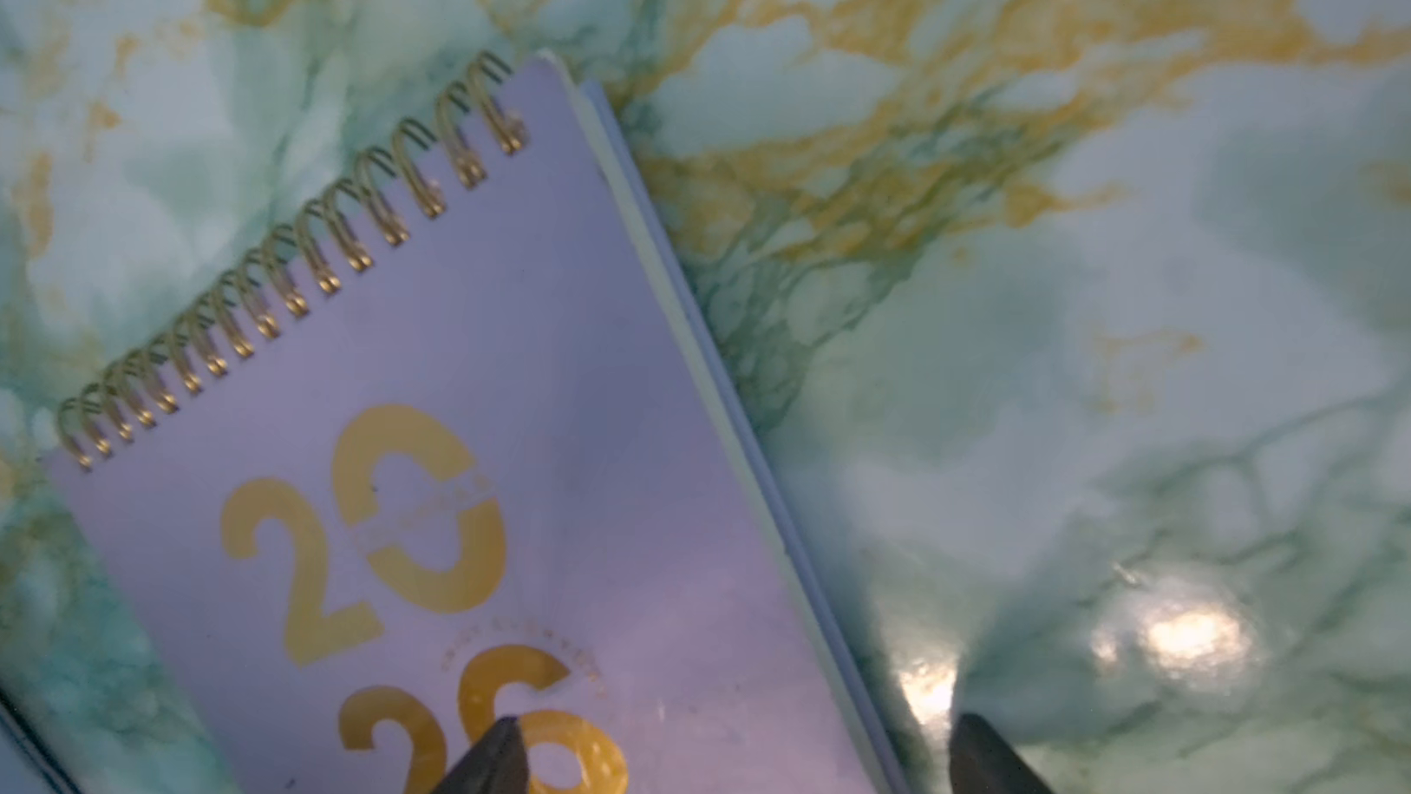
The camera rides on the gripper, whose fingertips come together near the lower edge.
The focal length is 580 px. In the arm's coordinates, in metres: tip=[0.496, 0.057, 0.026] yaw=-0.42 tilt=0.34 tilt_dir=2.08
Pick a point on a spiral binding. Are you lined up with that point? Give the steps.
Spiral binding: at (132, 383)
Where the gripper would land: (736, 721)
Offset right in the picture ≈ -0.135 m
Offset up in the picture ≈ 0.047 m
Picture right, in the arm's axes = (cos(yaw), sin(yaw)) = (cos(-0.42), sin(-0.42)) = (0.913, -0.408)
Picture up, in the arm's axes = (-sin(yaw), cos(yaw)) = (0.408, 0.913)
Move = offset right × picture right + offset up × picture up = -0.135 × (0.913, -0.408) + 0.047 × (0.408, 0.913) = (-0.104, 0.098) m
New position = tip + move = (0.496, 0.057) + (-0.104, 0.098) = (0.392, 0.155) m
Length of the move = √((-0.104)² + 0.098²) = 0.143 m
Lined up (within 0.02 m)? 0.143 ≥ 0.02, so no
